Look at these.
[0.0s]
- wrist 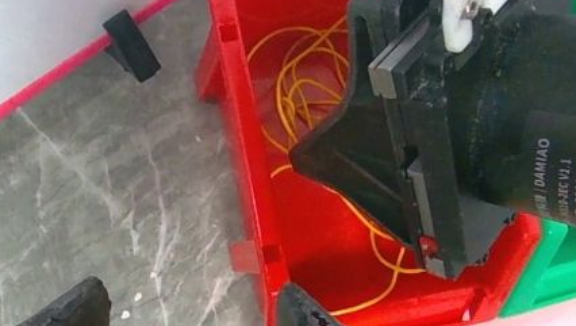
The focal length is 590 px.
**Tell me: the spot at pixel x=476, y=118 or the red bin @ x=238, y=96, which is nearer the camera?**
The spot at pixel x=476, y=118.

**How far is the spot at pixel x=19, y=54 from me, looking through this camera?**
24.6 cm.

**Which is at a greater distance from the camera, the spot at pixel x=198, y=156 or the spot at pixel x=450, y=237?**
The spot at pixel x=198, y=156.

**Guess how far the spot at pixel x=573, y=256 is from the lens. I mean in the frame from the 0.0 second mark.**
30.6 cm.

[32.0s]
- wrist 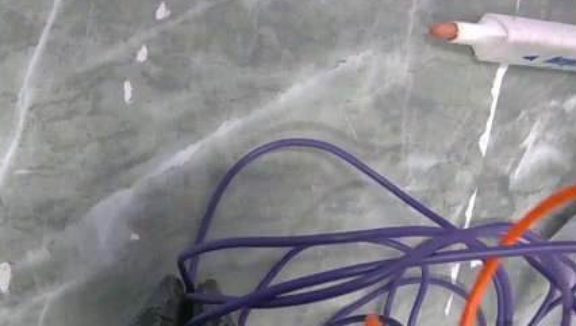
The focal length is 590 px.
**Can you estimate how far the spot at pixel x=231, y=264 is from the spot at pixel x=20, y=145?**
6.2 cm.

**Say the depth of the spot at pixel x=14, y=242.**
12.7 cm.

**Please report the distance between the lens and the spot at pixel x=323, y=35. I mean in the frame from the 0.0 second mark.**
32.3 cm.

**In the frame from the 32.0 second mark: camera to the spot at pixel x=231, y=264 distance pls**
15.4 cm.

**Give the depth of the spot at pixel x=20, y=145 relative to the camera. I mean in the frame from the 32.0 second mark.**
12.5 cm.

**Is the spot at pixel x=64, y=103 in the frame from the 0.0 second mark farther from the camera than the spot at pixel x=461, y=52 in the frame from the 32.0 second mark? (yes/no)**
Yes.

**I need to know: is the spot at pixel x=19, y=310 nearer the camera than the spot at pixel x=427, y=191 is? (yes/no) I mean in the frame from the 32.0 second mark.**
Yes.

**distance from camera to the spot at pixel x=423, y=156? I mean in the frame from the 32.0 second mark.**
17.7 cm.

